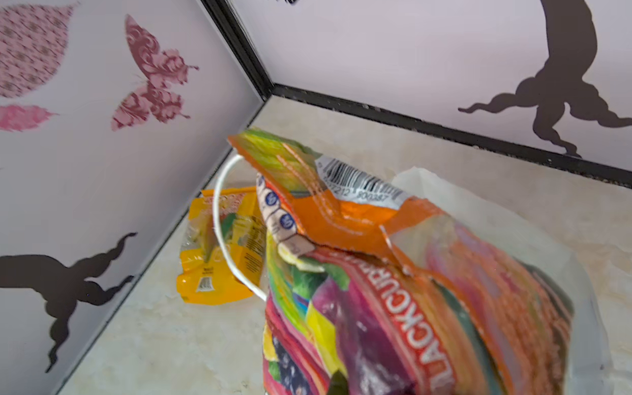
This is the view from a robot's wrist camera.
Which one is deeper in the image, point column 337, row 83 or point column 295, row 8?
Point column 337, row 83

How far is point column 513, row 20 from me, looking through this camera?
About 15.9 inches

How far away from the viewer does point column 226, row 140 sit?
About 31.8 inches

How far from the camera would you say point column 352, row 310 is?
About 3.1 inches

Can you tell how far point column 368, row 105 is from the camera?
About 27.0 inches

